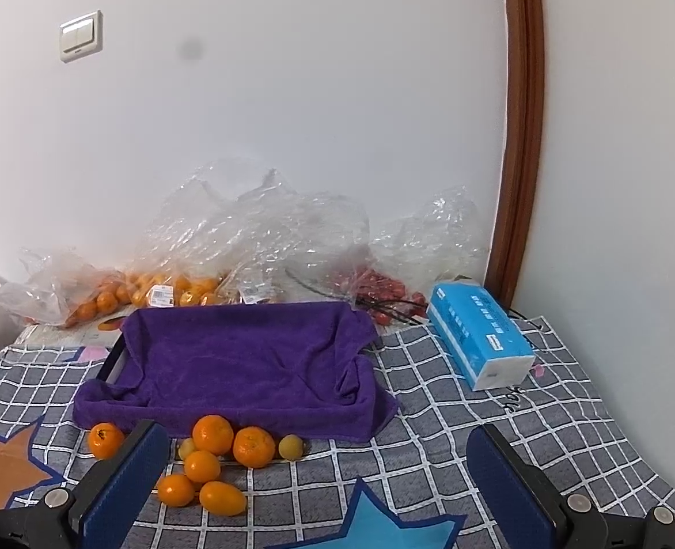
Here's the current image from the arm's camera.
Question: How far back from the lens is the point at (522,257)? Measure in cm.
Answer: About 65.8 centimetres.

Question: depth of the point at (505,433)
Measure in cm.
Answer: About 33.1 centimetres.

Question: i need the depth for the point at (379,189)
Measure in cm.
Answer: About 62.9 centimetres.

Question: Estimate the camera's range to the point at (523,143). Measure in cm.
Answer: About 58.0 centimetres.

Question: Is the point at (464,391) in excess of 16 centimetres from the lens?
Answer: Yep.

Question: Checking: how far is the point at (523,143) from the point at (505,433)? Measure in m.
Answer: About 0.521 metres.

